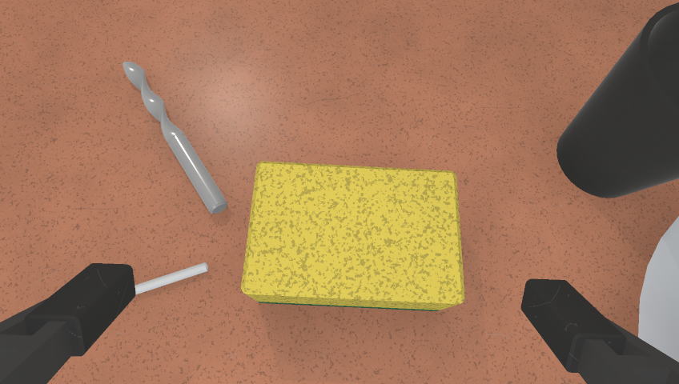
Tell me how far into the scene the point at <524, 24> sits, measured from the camera. A rough figure will do. Reply in plain English.
Answer: It's roughly 27 cm from the lens.
Give me the direct distance from the point at <194, 326> to the cup at <630, 118>. A rough figure will do. Reply in plain English.
Answer: About 22 cm.
Straight-line distance, the point at <649, 169> to the sponge at <354, 238>? A rough figure will do. Reply in plain English.
Answer: The distance is about 14 cm.
Please tell me the depth of the cup at <630, 118> as seen from the camera. A rough figure will do. Reply in plain English.
Answer: Its depth is about 17 cm.
